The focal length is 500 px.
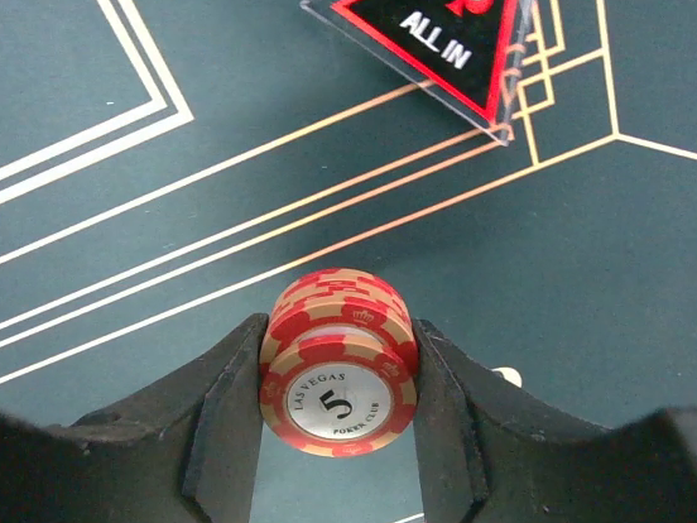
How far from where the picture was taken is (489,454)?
67 millimetres

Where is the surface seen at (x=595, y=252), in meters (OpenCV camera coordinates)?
(0.090, -0.003, 0.179)

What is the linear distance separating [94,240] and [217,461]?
0.104 m

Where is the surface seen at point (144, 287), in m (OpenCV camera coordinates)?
(-0.069, 0.009, 0.167)

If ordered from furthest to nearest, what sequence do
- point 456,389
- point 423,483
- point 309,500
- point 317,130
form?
point 309,500 > point 317,130 > point 423,483 > point 456,389

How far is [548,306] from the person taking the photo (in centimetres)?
18.9

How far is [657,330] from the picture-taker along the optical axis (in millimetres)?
200

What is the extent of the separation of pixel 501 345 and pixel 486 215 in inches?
2.26

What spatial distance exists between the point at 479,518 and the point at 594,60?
13.6cm

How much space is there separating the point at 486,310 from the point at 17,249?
0.162 m

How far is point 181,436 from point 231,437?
29 mm

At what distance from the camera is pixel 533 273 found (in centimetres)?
18.1

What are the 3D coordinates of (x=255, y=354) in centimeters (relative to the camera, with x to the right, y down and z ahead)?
(-2.2, 2.2, 12.0)

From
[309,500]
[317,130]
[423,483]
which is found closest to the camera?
[423,483]

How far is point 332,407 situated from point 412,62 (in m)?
0.094

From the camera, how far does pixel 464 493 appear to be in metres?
0.076

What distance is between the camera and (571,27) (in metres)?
0.143

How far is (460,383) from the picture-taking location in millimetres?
93

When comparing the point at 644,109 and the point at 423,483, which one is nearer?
the point at 423,483

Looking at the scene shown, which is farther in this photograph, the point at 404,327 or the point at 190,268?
the point at 190,268

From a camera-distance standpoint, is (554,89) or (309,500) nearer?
(554,89)

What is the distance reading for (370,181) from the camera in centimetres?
15.9

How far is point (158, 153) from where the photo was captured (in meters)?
0.148
